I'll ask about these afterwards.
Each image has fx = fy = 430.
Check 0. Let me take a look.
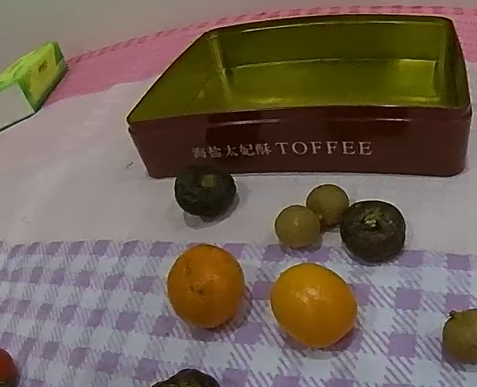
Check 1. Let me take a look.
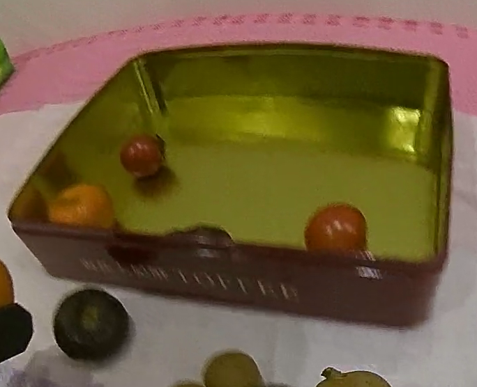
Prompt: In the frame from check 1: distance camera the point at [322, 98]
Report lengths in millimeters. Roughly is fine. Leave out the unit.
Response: 315

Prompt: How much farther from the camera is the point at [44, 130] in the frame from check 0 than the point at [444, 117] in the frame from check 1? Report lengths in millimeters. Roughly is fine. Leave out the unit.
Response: 276

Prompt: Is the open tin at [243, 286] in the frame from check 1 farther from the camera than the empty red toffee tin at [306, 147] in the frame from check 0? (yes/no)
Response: no

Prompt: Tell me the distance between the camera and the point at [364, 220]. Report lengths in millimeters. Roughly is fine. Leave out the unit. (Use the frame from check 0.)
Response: 214

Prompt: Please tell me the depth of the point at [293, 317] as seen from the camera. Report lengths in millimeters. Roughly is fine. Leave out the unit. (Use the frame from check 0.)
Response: 181

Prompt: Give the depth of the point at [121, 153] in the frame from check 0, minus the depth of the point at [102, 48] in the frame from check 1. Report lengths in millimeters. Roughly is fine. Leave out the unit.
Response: -112

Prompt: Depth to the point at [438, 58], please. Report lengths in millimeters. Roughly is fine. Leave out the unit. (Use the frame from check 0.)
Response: 363

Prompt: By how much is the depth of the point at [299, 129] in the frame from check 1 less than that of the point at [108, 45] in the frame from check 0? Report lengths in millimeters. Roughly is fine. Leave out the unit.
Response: 367

